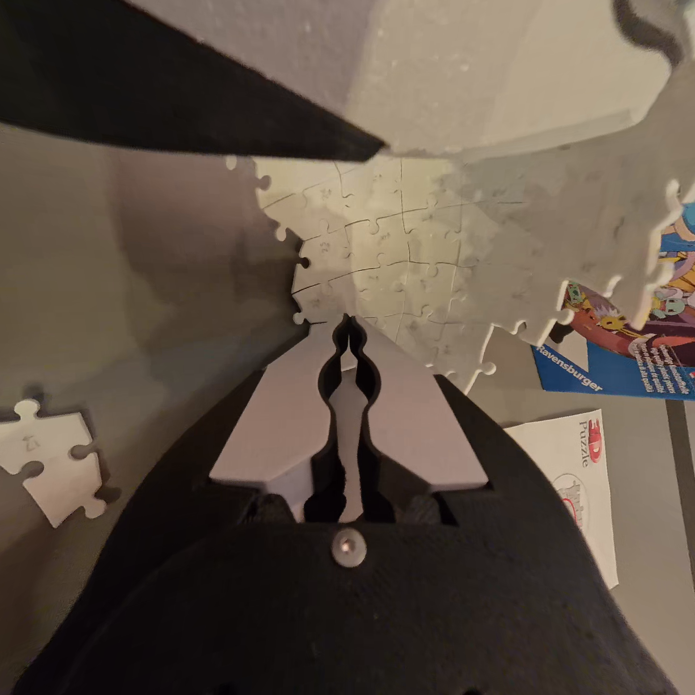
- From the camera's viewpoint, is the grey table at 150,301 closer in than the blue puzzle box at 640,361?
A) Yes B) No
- A
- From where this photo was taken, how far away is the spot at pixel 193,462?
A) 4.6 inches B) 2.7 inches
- B
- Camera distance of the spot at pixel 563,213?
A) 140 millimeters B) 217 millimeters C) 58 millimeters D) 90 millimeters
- D
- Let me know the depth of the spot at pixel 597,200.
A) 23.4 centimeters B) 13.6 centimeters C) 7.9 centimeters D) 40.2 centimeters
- C
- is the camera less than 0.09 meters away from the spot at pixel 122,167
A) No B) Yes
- A
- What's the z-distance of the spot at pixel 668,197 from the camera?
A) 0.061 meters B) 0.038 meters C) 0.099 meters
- A
